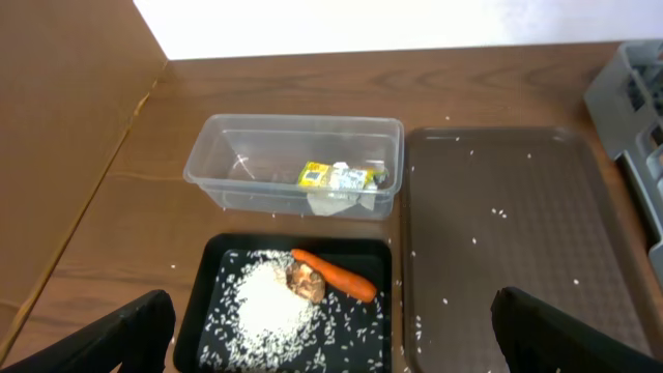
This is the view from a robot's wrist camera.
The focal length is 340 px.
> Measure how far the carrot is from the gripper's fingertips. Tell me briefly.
Roughly 373 mm.
